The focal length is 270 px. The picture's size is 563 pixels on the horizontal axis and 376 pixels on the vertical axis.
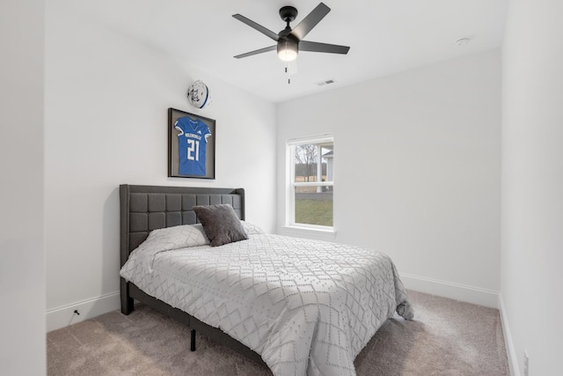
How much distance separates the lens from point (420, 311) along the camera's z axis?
2619mm

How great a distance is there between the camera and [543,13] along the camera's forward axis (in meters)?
1.13

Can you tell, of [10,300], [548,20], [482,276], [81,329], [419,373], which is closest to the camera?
[10,300]

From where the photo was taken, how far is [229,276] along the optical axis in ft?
5.63

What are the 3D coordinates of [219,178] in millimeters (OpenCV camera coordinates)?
(-836, -131, 3619)

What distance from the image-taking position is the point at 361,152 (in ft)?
12.0

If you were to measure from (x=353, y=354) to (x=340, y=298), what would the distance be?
0.32 metres

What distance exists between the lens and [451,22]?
2355 mm

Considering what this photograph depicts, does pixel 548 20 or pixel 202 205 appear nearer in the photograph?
pixel 548 20

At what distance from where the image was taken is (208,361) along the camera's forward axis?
180 cm

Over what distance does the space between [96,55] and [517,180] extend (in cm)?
350

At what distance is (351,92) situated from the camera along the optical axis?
3.73m

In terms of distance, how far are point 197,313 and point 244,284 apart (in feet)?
1.49

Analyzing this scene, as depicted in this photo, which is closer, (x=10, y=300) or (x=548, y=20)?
(x=10, y=300)

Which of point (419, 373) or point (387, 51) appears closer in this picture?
point (419, 373)

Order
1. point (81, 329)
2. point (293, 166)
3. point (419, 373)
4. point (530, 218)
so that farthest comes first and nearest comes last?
point (293, 166), point (81, 329), point (419, 373), point (530, 218)

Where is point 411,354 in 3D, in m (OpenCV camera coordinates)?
(0.92, 1.18, 1.90)

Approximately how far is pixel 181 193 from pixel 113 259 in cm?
91

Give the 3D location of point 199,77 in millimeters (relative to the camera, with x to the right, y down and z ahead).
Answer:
(-1020, -1364, 3328)

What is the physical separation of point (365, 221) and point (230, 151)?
2082mm

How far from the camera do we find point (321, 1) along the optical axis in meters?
2.12

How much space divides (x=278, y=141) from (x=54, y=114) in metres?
2.98

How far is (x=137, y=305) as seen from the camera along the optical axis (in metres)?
2.66
